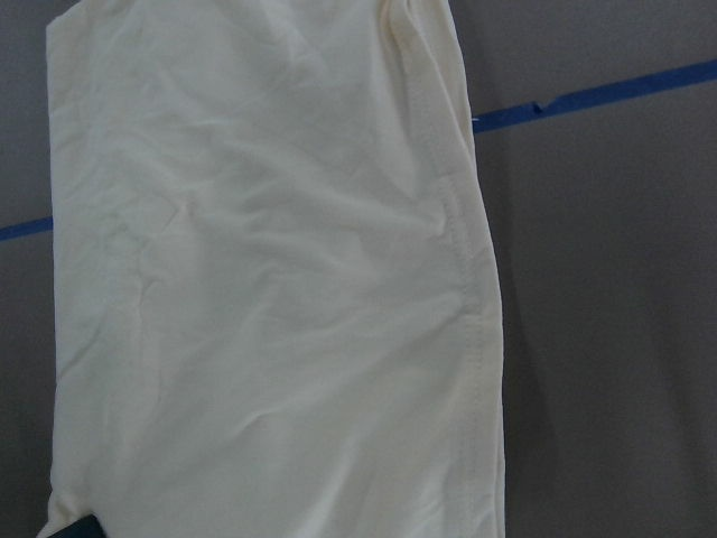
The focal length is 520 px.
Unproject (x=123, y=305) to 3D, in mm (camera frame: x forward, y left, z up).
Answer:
(335, 153, -25)

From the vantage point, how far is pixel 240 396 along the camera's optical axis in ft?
0.984

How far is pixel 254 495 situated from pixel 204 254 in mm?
148

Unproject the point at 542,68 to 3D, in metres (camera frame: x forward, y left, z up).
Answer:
(0.275, -0.097, 0.106)

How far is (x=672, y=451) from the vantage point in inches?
9.38

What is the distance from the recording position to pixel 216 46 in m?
0.331

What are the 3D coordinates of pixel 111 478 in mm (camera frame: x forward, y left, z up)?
(317, 152, -129)

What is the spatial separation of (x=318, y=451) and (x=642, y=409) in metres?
0.163

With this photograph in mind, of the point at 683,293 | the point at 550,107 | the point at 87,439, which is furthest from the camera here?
the point at 87,439

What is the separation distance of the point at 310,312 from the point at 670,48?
0.754 ft

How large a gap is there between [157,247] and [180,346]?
6.8 cm

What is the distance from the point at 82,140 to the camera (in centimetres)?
37.1

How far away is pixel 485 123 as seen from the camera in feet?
0.929

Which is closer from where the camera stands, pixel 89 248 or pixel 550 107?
pixel 550 107

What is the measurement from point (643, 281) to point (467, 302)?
0.084 metres

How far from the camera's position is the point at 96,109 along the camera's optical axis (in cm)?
36.7

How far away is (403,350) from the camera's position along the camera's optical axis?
10.96 inches

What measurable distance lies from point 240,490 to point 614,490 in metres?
0.196

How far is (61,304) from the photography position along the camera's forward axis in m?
0.350

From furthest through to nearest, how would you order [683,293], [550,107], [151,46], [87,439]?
[151,46]
[87,439]
[550,107]
[683,293]

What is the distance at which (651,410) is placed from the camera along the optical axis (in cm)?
24.2

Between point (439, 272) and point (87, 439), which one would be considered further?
point (87, 439)

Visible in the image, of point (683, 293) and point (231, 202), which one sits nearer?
point (683, 293)
